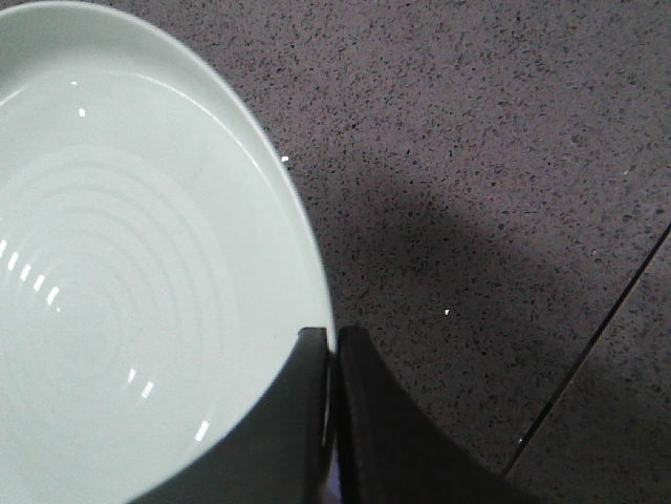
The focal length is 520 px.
How far does the camera sit from the spot at x=407, y=129? Use a full sentence.
The camera depth at the spot at x=407, y=129 is 29.1 cm.
At what distance from the camera does the spot at x=213, y=22 appear? Use a full sentence.
The depth of the spot at x=213, y=22 is 37.0 cm.
Please report the distance between the lens and the spot at x=566, y=147. Use a full sentence.
Measured from the camera, the spot at x=566, y=147 is 25.8 cm away.
What's the depth of the spot at x=219, y=474 in this frame? Use a full sentence.
The distance from the camera to the spot at x=219, y=474 comes out to 6.2 cm.
For this image, determine the depth of the spot at x=506, y=264. Use a full sentence.
The distance between the lens and the spot at x=506, y=264 is 25.3 cm.
